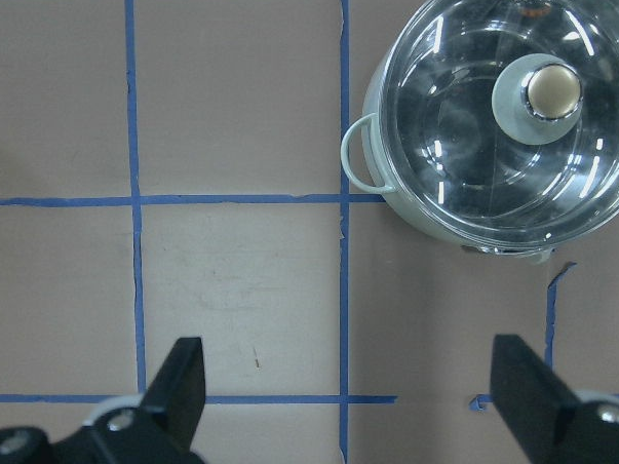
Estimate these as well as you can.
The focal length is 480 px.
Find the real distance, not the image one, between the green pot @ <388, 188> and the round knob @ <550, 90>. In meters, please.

Approximately 0.145 meters.

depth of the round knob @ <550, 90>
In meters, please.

Approximately 0.342 meters.

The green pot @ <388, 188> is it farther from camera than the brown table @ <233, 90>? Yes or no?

No.

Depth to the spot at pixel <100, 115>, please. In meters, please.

Approximately 0.544 meters.

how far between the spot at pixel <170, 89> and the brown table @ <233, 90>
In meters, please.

Approximately 0.070 meters.

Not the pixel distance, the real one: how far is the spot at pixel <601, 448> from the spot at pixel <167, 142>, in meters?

Approximately 0.525 meters.

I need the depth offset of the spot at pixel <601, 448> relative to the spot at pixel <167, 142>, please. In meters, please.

Approximately -0.458 meters.

